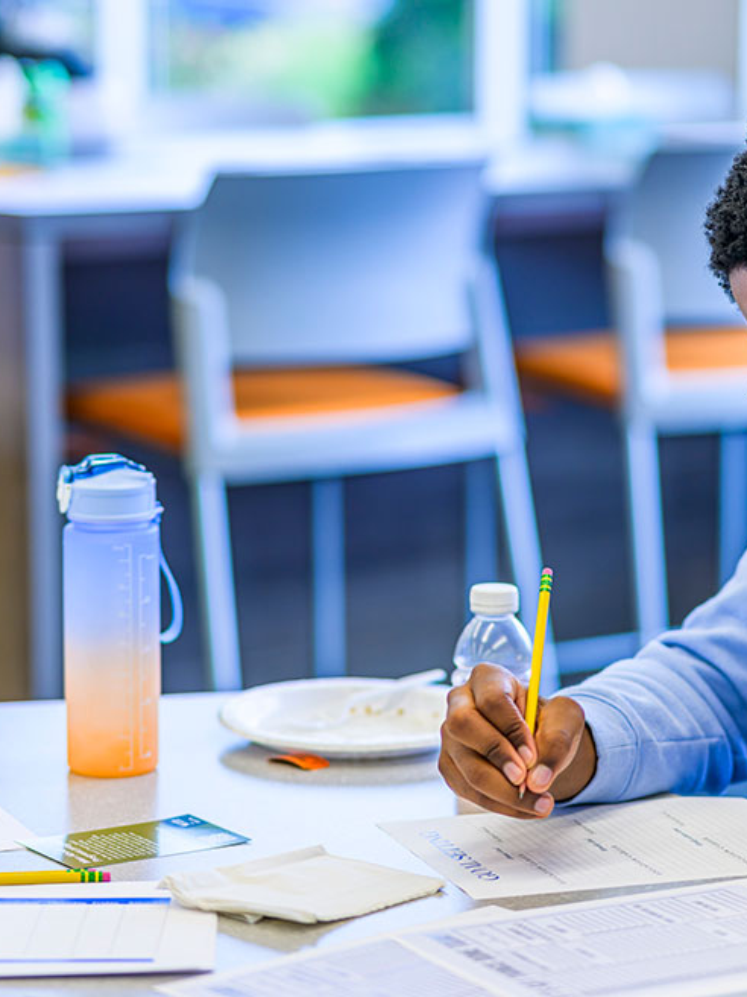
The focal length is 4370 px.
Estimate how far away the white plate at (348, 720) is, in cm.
346.1
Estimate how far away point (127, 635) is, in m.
3.298
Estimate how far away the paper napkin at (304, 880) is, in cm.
303.1
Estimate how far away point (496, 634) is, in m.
3.459
